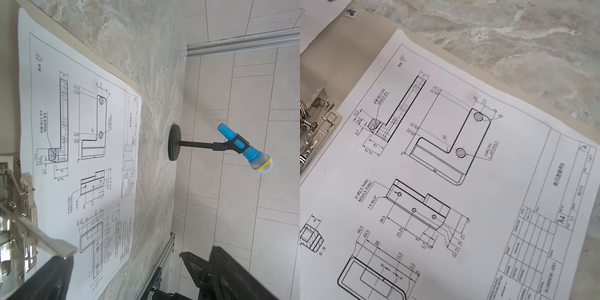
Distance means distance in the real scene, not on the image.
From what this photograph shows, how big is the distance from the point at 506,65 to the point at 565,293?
194 mm

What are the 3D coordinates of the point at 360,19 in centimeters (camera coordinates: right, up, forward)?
(-9.2, 12.4, 30.0)

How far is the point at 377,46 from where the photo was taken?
291mm

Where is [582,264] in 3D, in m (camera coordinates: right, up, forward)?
(0.092, -0.080, 0.253)

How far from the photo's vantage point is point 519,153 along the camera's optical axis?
0.925 ft

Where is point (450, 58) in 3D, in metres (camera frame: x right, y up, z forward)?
(-0.004, 0.083, 0.309)

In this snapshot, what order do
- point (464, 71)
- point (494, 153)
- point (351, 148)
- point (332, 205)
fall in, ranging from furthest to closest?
1. point (464, 71)
2. point (494, 153)
3. point (351, 148)
4. point (332, 205)

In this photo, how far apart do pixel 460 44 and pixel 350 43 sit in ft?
0.364

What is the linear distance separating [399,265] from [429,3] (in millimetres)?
257

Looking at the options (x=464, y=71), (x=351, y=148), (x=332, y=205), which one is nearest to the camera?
(x=332, y=205)

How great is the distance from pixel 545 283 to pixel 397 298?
107mm

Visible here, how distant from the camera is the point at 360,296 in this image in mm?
192

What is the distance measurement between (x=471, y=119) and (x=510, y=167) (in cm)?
5.1

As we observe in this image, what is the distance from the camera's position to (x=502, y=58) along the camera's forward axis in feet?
1.078

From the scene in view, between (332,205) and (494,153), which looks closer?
(332,205)

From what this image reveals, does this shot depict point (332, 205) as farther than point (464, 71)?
No

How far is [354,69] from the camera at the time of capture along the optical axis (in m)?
0.271

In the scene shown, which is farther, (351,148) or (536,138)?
(536,138)

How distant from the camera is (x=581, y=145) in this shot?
304 millimetres

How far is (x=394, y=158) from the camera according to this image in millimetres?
244

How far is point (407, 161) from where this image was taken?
24.6 cm

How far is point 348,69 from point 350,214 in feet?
0.423

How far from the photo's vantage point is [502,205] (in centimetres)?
25.5
